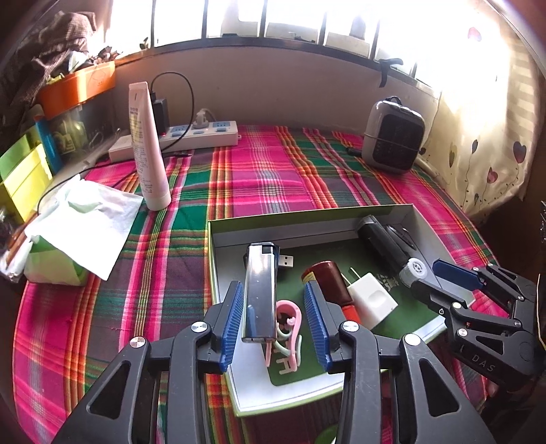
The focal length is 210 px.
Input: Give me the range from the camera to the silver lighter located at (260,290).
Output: 14.0 centimetres
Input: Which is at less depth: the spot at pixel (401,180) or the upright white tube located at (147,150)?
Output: the upright white tube located at (147,150)
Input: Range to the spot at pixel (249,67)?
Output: 37.7 centimetres
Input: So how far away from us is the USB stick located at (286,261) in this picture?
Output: 18.1 centimetres
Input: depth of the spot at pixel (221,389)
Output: 11.2 centimetres
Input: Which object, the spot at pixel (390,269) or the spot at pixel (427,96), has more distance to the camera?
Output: the spot at pixel (427,96)
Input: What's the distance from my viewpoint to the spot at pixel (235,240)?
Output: 19.1 centimetres
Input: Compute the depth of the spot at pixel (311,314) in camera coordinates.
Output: 9.6 centimetres
